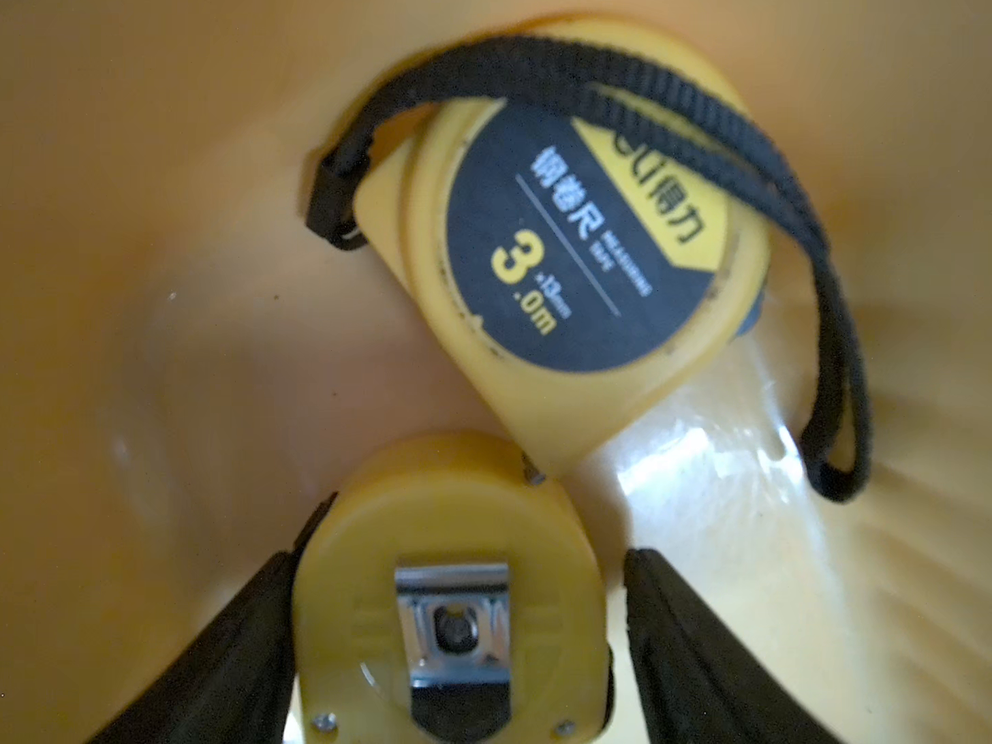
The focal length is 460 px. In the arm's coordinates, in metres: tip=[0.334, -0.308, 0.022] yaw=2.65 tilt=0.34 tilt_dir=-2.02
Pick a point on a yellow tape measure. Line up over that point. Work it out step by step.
Yellow tape measure: pixel (450, 591)
Going straight down, the gripper lands at: (456, 581)
Gap right in the image ≈ 0.000 m
Gap up in the image ≈ 0.009 m, ignoring height (the point only appears below the landing spot because of the viewpoint)
Image right, in the arm's axes = (cos(yaw), sin(yaw)) = (cos(2.65), sin(2.65)) = (-0.882, 0.472)
Image up, in the arm's axes = (-sin(yaw), cos(yaw)) = (-0.472, -0.882)
Move = gap right × image right + gap up × image up = 0.000 × (-0.882, 0.472) + 0.009 × (-0.472, -0.882) = (-0.004, -0.008) m
Goal = tip + move = (0.334, -0.308) + (-0.004, -0.008) = (0.330, -0.316) m
Length of the move = √((-0.004)² + (-0.008)²) = 0.009 m
Lined up to begin with (within 0.02 m)? 0.009 < 0.02, so yes
